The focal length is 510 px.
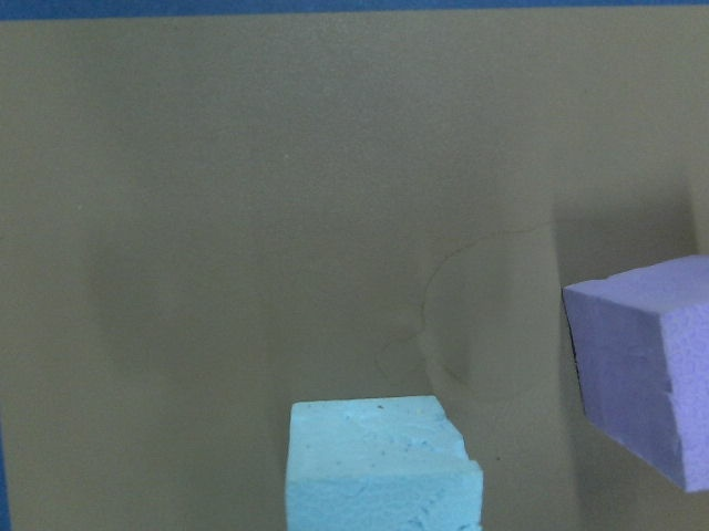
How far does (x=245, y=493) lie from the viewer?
0.692ft

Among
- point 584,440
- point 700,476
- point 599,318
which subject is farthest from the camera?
point 584,440

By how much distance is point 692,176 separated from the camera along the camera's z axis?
8.33 inches

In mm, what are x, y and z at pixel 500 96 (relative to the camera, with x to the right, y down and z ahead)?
(58, -66, 203)

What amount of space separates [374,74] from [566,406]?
0.159 meters

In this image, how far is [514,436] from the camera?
217 mm

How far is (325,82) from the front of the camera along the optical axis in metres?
0.198

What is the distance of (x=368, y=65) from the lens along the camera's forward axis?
0.198 m

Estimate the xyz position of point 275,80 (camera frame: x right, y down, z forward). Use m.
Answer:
(-0.031, -0.071, 0.197)

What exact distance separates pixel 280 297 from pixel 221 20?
10.8 centimetres

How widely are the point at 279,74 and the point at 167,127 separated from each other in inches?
1.87

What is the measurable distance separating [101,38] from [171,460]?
16.7 centimetres

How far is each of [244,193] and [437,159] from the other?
0.254 feet

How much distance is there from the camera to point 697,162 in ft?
0.693

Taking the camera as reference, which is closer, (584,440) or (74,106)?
(74,106)

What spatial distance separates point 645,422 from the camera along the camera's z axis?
0.173 metres

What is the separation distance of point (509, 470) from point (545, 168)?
0.420 ft

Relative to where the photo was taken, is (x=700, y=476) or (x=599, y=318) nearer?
(x=700, y=476)

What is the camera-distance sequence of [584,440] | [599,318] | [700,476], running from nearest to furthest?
[700,476]
[599,318]
[584,440]

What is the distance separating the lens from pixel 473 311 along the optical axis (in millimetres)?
210

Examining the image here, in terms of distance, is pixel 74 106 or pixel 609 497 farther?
pixel 609 497

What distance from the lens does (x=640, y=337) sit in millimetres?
166

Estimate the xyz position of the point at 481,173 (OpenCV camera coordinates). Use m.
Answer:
(0.051, -0.036, 0.205)
